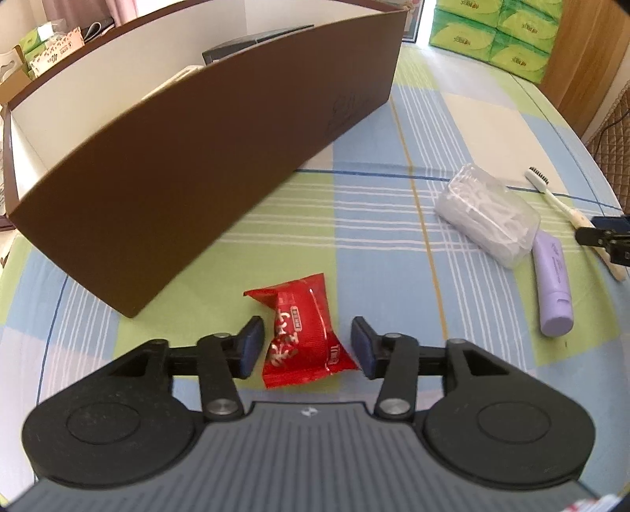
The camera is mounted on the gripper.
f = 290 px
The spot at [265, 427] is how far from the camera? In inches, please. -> It's 2.1 in away.
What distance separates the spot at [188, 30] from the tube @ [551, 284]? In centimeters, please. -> It comes to 46.3 cm.
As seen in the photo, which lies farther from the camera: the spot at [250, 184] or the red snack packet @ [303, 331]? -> I'd go with the spot at [250, 184].
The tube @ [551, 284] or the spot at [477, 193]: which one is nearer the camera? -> The tube @ [551, 284].
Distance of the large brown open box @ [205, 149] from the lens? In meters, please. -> The camera is 0.143 m from the large brown open box @ [205, 149].
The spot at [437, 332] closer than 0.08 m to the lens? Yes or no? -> no
